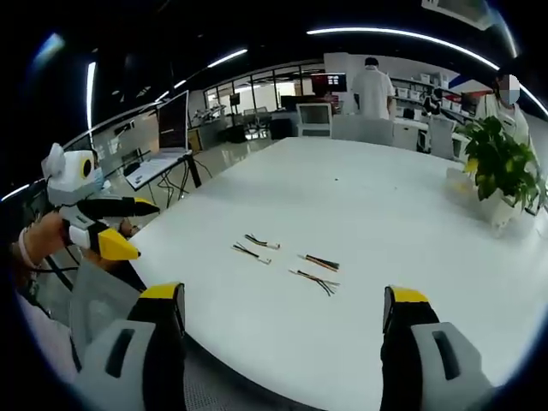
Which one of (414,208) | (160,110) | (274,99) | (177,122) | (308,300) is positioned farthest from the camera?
(274,99)

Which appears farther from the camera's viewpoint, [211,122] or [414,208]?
[211,122]

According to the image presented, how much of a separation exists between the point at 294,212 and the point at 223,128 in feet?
17.322

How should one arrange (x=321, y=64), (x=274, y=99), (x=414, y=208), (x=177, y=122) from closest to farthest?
(x=414, y=208)
(x=177, y=122)
(x=321, y=64)
(x=274, y=99)

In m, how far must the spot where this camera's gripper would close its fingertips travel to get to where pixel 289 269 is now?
0.202

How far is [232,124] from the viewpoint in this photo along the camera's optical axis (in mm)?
5028

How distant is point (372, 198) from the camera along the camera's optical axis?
0.478 metres

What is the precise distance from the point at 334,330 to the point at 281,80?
6.044 metres

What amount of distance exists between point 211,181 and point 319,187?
446 millimetres

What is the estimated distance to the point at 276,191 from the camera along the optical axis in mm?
570

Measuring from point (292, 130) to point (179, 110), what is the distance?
3.762 m

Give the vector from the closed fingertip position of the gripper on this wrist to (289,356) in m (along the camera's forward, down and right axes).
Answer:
(0.058, 0.150, 0.002)

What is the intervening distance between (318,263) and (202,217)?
35.5cm

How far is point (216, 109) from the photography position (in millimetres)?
4585

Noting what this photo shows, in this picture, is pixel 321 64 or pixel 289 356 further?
pixel 321 64

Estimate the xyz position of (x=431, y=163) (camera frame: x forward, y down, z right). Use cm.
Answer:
(67.1, -23.0, 78.2)

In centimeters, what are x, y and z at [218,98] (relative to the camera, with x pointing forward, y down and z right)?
(528.6, -384.0, -216.4)

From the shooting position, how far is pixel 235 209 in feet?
1.677

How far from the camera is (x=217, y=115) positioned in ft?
15.908

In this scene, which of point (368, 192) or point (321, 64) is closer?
point (368, 192)

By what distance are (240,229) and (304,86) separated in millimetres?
5523

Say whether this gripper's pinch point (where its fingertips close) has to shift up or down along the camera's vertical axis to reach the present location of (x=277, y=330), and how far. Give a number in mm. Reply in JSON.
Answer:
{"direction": "down", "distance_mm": 127}

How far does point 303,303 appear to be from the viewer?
0.258m

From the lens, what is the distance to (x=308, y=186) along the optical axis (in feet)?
1.884

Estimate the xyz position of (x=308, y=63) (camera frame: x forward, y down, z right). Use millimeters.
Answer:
(4031, -4239, 844)

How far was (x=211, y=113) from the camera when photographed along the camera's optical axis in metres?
4.614

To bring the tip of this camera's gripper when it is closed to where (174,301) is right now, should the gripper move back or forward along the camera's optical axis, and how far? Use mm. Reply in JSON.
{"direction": "back", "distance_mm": 54}
